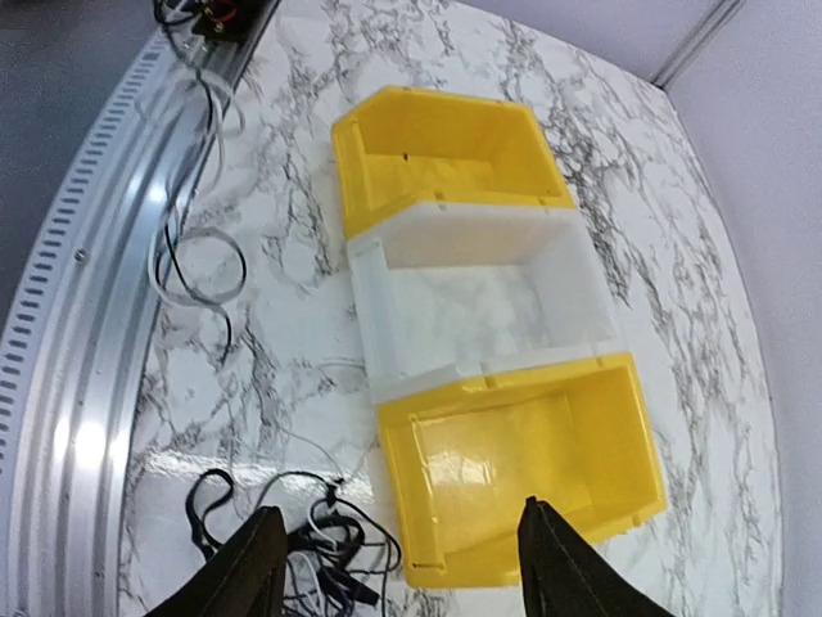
Query: Toward the yellow bin at <558, 433>, does the white bin at <469, 289> need to move up or down in the image? Format: JSON
Result: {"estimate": "down"}
Query: Would a leftward move of the gripper carry it away from the yellow bin at <558, 433>? Format: JSON
Result: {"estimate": true}
Query: Does the white bin at <469, 289> lie to the left of the gripper? Format: JSON
Result: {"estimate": false}
Query: Does forward motion of 6 inches put the gripper's fingertips on the near side of the point level with the white bin at <469, 289>? Format: JSON
Result: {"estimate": true}
